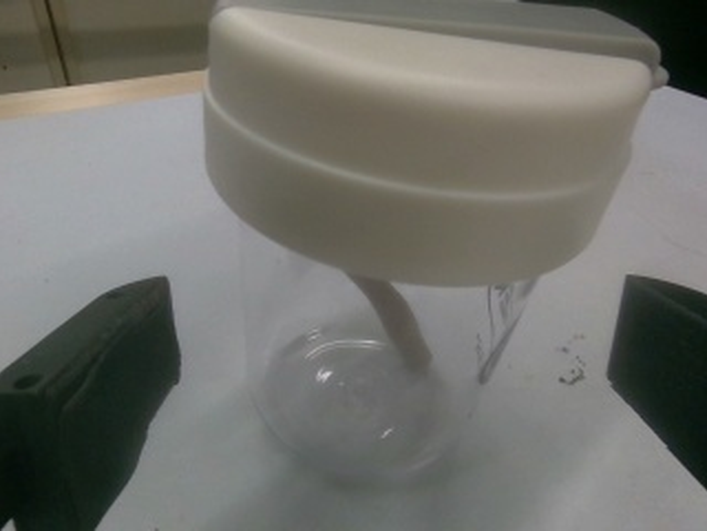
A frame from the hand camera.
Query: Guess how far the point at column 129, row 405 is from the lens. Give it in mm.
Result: around 75 millimetres
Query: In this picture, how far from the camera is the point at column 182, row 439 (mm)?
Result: around 142 millimetres
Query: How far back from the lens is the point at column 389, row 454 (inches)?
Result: around 5.8 inches
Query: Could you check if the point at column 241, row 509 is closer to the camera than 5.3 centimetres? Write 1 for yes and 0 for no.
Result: 0
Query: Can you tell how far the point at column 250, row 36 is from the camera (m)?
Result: around 0.071 metres
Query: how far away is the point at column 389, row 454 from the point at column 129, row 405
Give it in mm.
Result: around 92 millimetres
